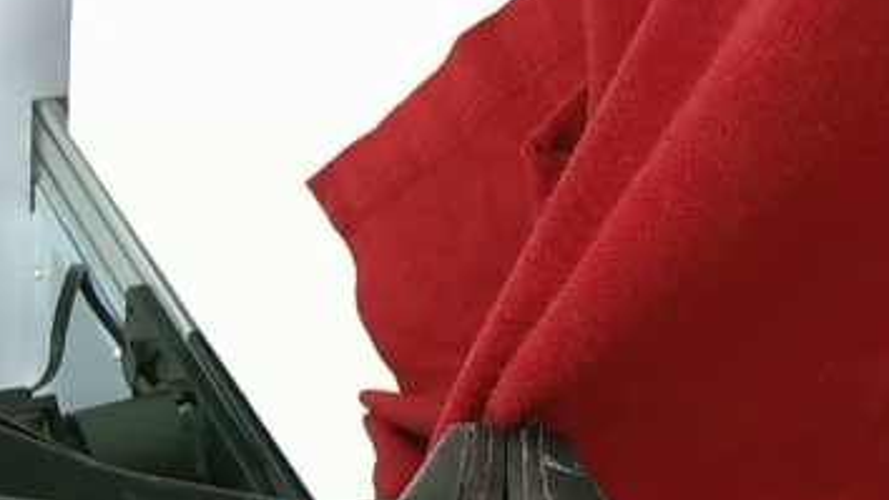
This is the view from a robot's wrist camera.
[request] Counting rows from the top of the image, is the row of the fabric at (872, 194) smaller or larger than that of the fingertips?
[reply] Smaller
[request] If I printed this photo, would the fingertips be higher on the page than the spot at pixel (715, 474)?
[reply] Yes
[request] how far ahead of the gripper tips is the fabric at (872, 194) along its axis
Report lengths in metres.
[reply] 0.022 m
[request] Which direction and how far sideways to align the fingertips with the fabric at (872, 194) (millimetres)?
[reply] Right by 56 mm
